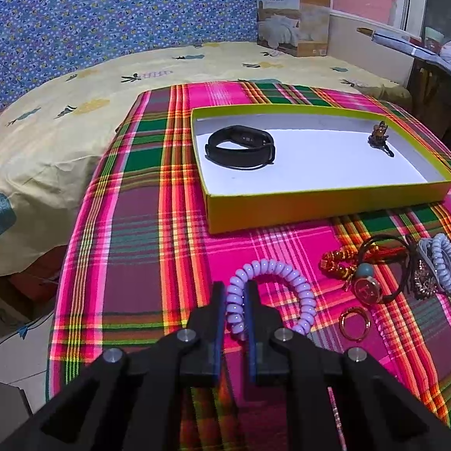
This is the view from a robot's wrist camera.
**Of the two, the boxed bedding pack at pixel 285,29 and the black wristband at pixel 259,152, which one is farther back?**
the boxed bedding pack

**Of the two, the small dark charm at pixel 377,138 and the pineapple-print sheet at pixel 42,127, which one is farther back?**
the pineapple-print sheet

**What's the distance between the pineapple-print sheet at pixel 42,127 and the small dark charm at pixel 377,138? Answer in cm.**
approximately 74.7 centimeters

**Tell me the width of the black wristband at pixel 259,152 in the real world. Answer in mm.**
approximately 64 millimeters

